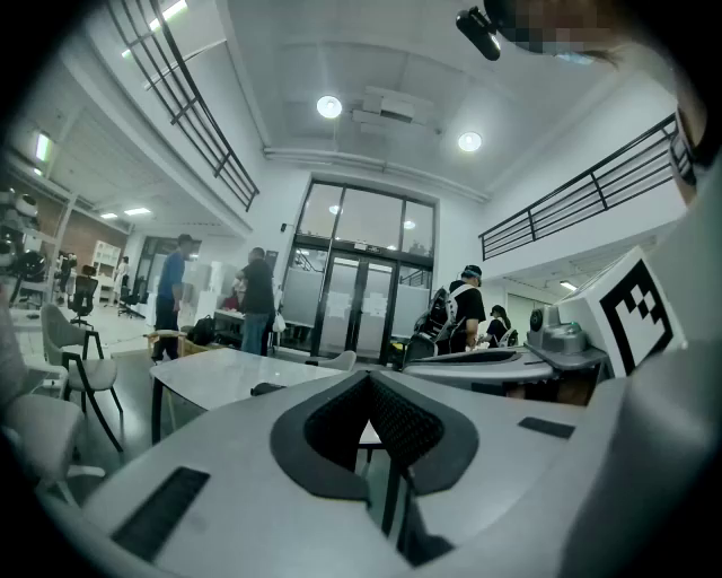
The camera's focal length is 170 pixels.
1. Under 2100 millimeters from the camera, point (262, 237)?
No.
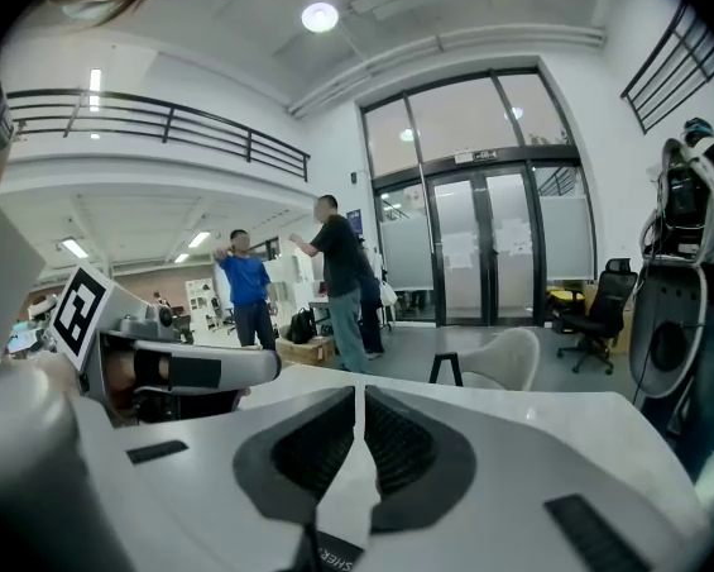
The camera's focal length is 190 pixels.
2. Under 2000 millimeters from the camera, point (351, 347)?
Yes.
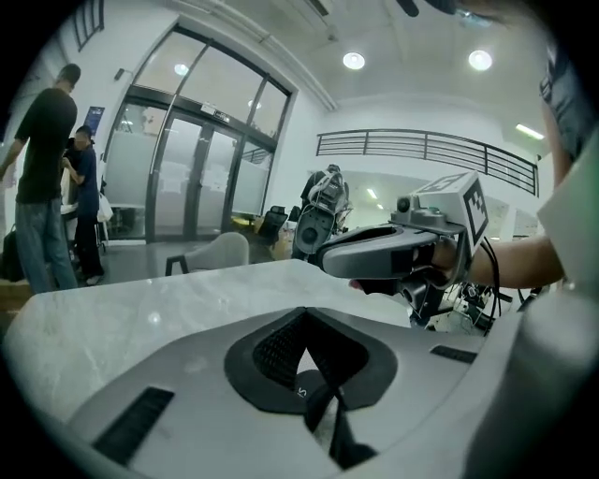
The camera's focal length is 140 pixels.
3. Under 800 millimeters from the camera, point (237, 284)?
Yes.
